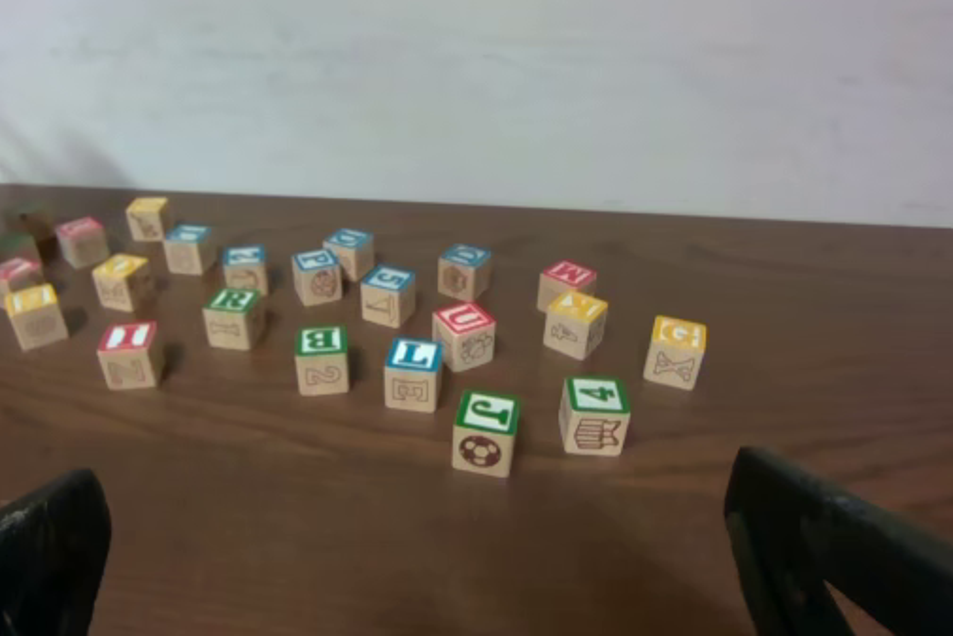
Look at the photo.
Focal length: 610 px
Can you estimate how long the cube at 489,410 is? Round it. Reply in plain English.
Answer:
Around 4 cm long.
need width of the cube at 489,410
Round it. Reply in plain English.
Answer:
Looks like 3 cm.
Depth of the cube at 489,410 from the viewer? Round it. Reply in plain English.
Answer:
Around 32 cm.
